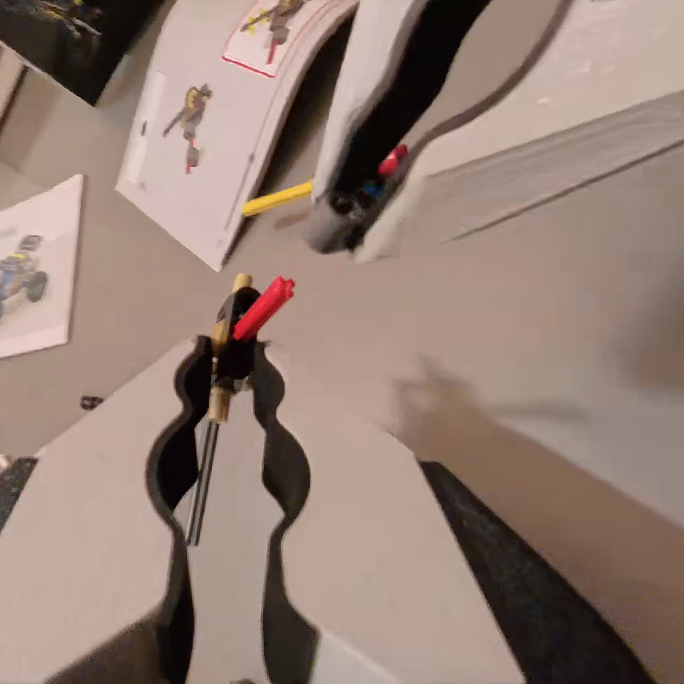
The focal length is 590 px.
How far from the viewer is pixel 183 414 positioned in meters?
0.102

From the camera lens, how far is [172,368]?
11.7 centimetres

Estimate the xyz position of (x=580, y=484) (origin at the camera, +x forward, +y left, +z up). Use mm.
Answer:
(178, -63, -42)

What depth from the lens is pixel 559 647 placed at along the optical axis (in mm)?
70

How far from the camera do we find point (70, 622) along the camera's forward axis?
2.42 inches

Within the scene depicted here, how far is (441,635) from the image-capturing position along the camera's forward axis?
0.069 metres

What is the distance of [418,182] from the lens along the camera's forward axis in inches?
3.71

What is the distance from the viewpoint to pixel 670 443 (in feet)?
0.567

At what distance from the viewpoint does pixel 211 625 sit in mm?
216

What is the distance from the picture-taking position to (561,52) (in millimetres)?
82

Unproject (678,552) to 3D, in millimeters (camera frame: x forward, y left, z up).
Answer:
(164, -82, -55)
